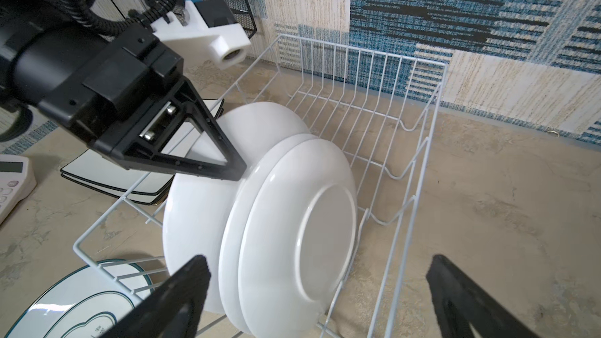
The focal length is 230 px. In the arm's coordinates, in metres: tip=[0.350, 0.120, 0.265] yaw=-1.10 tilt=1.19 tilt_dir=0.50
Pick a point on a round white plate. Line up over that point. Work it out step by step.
Round white plate: at (83, 305)
Spot straight below the gripper: (333, 326)
Gap right in the image ~ -0.341 m
Gap up in the image ~ 0.027 m
Image right, in the arm's axes = (cos(yaw), sin(yaw)) = (cos(-1.10), sin(-1.10)) = (0.454, -0.891)
Image up, in the arm's axes = (-sin(yaw), cos(yaw)) = (0.891, 0.454)
Move = gap right * image right + gap up * image up = -0.341 * (0.454, -0.891) + 0.027 * (0.891, 0.454) = (-0.131, 0.316) m
New position = tip + move = (0.350, 0.120) + (-0.131, 0.316) = (0.219, 0.436) m
Distance to move = sqrt((-0.131)**2 + 0.316**2) = 0.342 m
Lined up before the move (within 0.02 m)? 0.342 >= 0.02, so no
